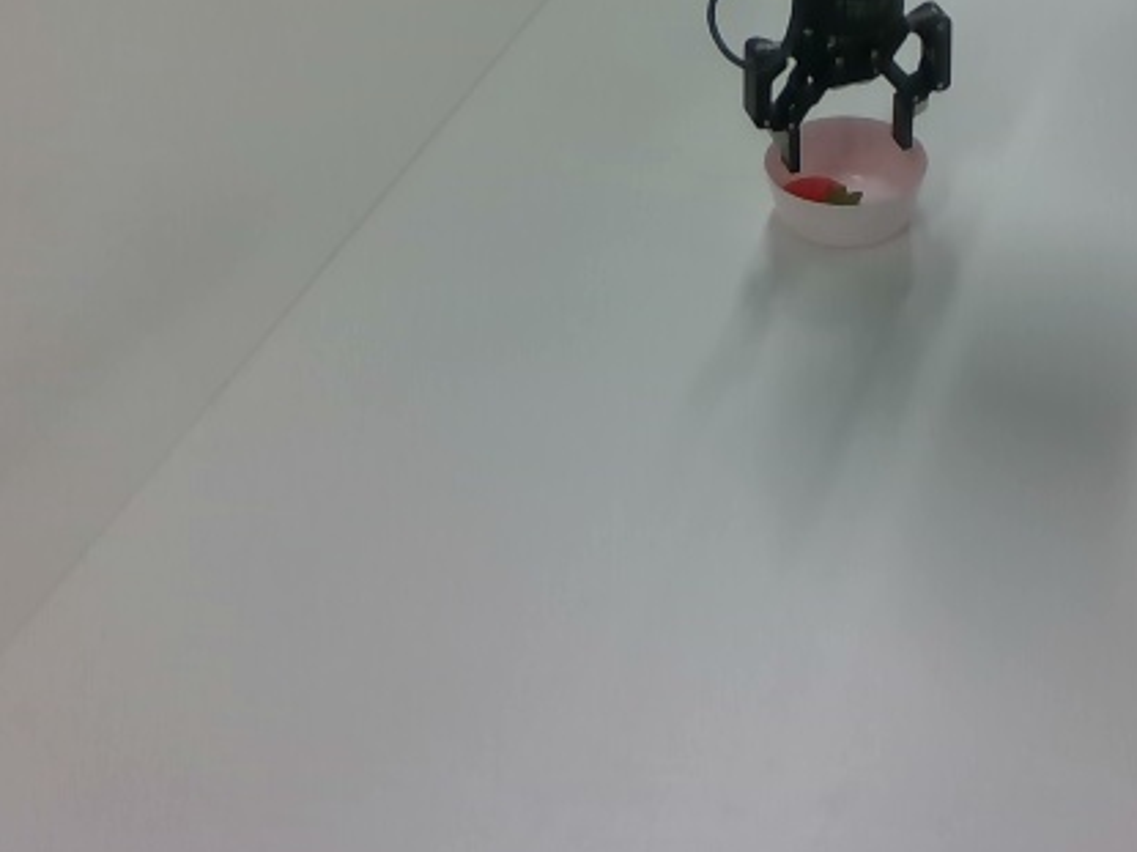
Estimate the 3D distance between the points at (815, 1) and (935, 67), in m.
0.117
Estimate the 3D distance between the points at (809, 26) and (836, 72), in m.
0.042
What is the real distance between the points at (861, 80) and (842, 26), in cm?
6.8
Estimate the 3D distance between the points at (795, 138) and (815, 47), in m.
0.070
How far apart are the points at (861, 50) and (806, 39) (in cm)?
4.2
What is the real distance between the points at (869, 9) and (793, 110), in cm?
9.7
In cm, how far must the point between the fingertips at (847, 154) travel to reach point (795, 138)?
5.3
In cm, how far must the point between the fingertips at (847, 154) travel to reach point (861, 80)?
6.7
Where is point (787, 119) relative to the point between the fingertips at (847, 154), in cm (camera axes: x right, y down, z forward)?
-4.7, -2.2, -4.6
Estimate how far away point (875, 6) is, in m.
1.078
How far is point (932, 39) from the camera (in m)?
1.135
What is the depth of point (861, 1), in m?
1.073
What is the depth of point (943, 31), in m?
1.133
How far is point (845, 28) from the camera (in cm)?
108.5
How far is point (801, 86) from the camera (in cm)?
113.8
